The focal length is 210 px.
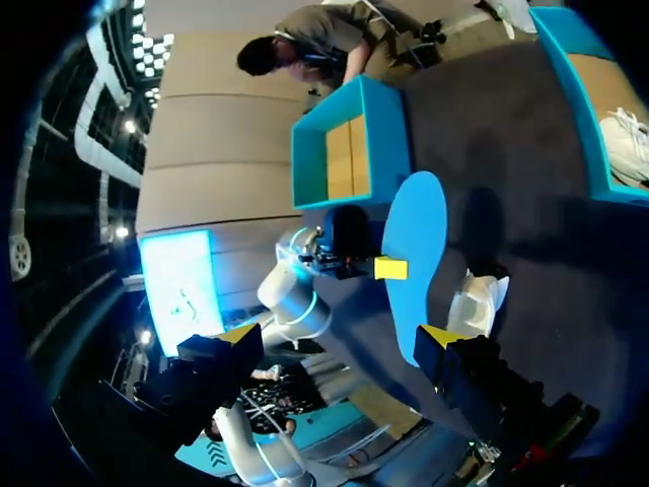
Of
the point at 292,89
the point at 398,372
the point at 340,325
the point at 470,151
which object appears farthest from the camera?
the point at 292,89

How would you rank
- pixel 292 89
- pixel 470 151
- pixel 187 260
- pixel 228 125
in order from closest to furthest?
pixel 470 151 < pixel 187 260 < pixel 228 125 < pixel 292 89

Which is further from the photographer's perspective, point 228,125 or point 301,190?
point 228,125

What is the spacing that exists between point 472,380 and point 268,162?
233.4cm

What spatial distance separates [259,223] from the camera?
186.3 centimetres

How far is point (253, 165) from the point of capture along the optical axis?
75.91 inches

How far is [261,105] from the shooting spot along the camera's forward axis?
184.2 centimetres

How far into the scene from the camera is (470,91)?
0.29 meters

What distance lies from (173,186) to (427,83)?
6.645ft

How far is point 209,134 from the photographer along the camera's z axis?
1609 mm

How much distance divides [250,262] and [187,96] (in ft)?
6.32

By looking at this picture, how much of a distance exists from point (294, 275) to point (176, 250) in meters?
1.52

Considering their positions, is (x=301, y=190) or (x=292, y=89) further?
(x=292, y=89)

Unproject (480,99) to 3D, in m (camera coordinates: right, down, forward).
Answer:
(0.286, -0.304, 0.281)

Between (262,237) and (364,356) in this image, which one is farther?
(262,237)

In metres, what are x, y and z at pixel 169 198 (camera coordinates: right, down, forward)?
(-1.488, -0.451, 1.406)

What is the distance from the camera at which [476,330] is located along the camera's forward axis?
34.7 cm

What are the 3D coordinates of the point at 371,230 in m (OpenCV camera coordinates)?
(0.094, -0.054, 0.610)

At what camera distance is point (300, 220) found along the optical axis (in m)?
2.13

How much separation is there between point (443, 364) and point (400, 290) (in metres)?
0.18

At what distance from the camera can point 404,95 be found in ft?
1.41

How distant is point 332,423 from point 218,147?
130.87 inches

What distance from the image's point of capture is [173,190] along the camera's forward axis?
1437 mm
